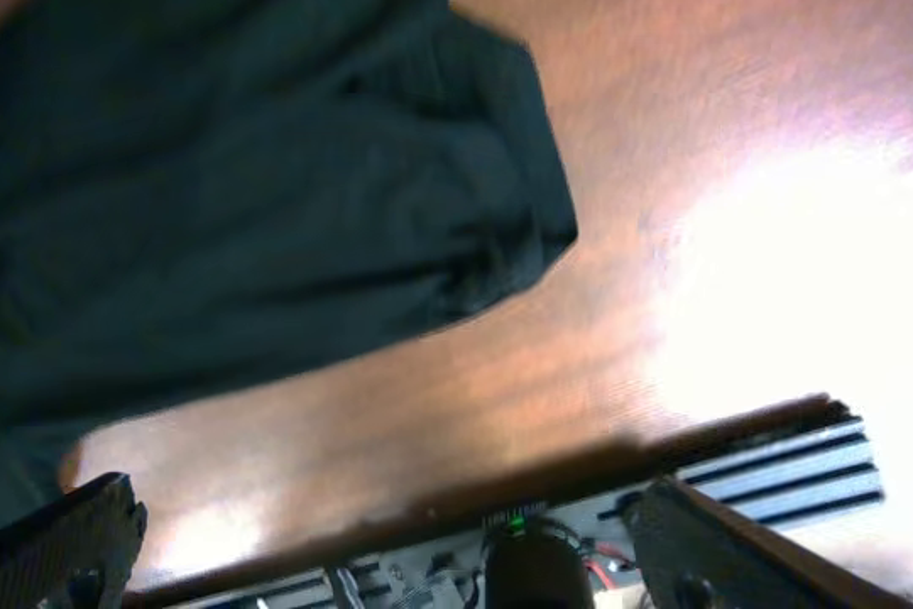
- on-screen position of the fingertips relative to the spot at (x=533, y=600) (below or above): above
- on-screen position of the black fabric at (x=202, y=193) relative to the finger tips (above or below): above
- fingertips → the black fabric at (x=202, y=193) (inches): 11.4
